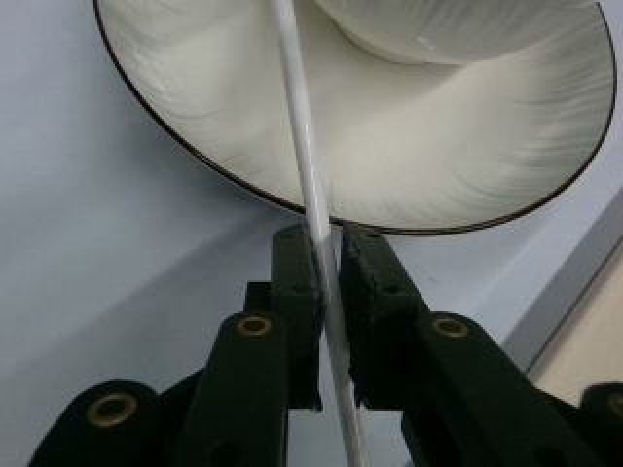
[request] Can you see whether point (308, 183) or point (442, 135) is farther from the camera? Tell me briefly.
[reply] The farther one is point (442, 135).
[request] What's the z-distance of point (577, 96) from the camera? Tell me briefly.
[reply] It's about 15.6 centimetres away.
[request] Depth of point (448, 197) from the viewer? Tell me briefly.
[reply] Depth: 14.4 centimetres.
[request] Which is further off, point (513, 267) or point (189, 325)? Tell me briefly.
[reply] I'd go with point (513, 267).
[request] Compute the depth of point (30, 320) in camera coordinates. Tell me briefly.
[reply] Point (30, 320) sits about 11.9 centimetres away.
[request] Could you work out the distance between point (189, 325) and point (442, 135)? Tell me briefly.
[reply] It comes to 11.4 centimetres.
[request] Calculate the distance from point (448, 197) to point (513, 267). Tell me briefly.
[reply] Straight line: 3.9 centimetres.
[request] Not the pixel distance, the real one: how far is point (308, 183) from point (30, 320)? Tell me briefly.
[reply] Looks like 9.3 centimetres.
